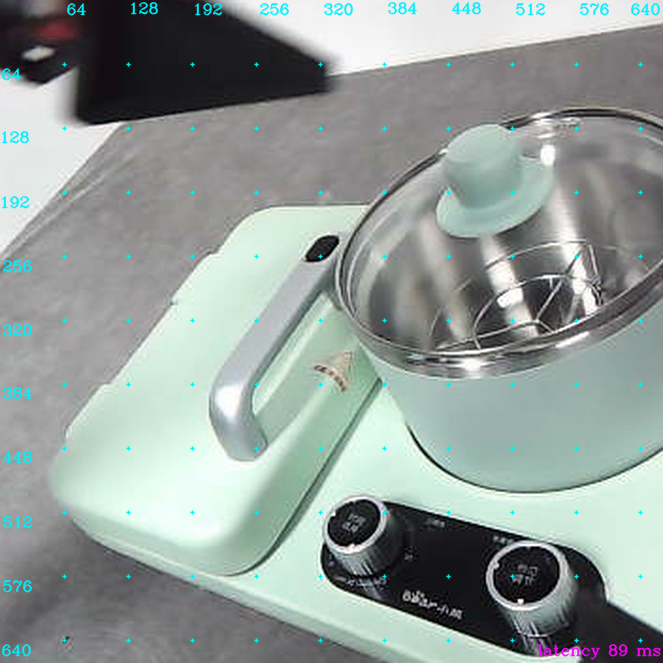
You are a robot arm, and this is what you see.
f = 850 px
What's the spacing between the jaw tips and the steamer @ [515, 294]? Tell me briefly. From the end effector fingertips to the steamer @ [515, 294] it is 11.8 inches.
